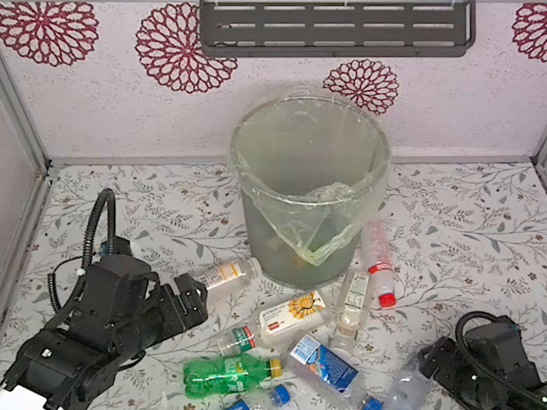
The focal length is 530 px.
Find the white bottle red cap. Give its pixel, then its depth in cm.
(376, 244), 102.0 cm
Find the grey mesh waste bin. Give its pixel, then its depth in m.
(310, 181), 0.809 m
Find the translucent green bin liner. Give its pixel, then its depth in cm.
(328, 157), 97.0 cm
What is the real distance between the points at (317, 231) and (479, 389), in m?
0.31
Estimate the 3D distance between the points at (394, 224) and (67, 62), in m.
0.76
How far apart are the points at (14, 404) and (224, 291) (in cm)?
53.8
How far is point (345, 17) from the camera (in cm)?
95.1
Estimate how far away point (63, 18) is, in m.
1.00
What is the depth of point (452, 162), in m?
1.25
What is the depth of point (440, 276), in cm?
104.0
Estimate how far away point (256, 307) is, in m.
0.99
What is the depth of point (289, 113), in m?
0.96
